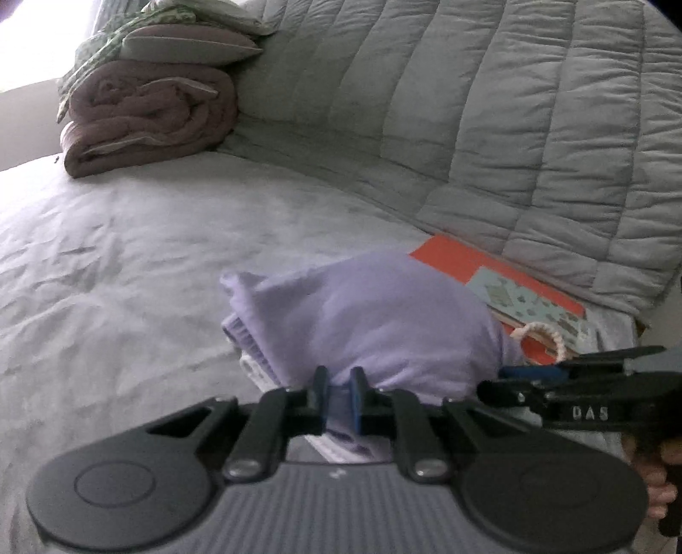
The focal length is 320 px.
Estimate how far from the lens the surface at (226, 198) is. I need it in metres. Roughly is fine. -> 0.45 metres.
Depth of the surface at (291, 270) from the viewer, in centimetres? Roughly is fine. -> 31 centimetres.
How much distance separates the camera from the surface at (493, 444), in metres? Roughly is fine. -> 0.07 metres.
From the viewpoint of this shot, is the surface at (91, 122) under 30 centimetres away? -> No.
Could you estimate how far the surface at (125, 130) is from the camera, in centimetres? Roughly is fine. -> 59 centimetres.
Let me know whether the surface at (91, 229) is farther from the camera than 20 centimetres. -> Yes.
